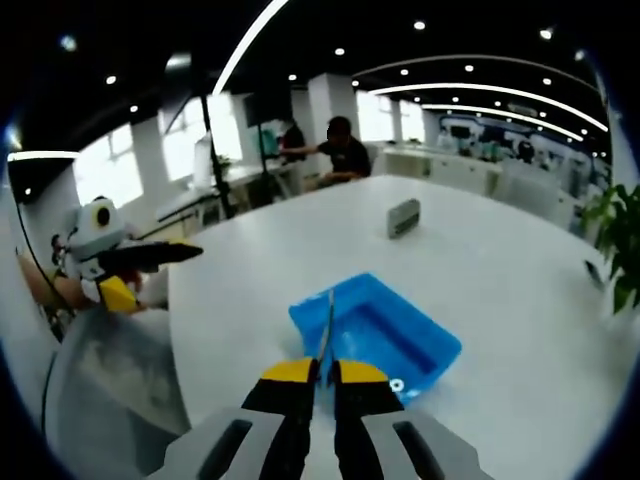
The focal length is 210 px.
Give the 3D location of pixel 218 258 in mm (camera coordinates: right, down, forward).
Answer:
(-264, 8, 490)

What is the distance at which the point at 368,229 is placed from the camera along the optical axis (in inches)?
21.06

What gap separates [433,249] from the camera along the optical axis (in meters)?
0.421

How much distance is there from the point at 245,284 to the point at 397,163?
3140 mm

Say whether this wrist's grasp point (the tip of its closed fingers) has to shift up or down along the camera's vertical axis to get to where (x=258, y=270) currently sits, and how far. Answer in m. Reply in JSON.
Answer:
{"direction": "up", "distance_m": 0.031}

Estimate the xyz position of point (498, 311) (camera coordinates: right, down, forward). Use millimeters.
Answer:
(280, 89, 244)

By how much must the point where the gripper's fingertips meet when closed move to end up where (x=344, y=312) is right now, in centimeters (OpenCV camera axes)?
(2.6, 1.9, 16.6)

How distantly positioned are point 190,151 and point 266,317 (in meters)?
4.138

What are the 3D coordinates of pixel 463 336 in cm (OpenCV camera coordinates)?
(19.1, 11.0, 22.8)

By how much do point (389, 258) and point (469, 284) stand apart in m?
0.169

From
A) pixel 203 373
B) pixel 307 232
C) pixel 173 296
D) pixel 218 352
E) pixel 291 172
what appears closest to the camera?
pixel 203 373

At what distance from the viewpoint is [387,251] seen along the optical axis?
0.434m

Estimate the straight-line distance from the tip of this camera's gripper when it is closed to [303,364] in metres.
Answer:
0.037

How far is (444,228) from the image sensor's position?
50.3 cm

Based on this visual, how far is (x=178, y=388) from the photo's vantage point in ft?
0.648

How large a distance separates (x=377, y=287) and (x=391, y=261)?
14.9 centimetres

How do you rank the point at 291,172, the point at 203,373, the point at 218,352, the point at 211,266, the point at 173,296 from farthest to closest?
the point at 291,172 → the point at 211,266 → the point at 173,296 → the point at 218,352 → the point at 203,373

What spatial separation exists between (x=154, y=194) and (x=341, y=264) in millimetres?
4233

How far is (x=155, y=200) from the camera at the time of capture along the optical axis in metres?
2.977

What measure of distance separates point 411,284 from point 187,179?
4.201 m

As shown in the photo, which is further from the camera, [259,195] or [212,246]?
[259,195]

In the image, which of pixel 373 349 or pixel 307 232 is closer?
pixel 373 349

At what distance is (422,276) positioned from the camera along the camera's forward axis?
0.349 meters

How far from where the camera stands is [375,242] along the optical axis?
0.472 m

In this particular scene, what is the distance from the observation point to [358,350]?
24.0cm

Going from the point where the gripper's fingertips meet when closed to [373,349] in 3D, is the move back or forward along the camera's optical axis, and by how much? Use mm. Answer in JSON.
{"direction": "forward", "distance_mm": 112}
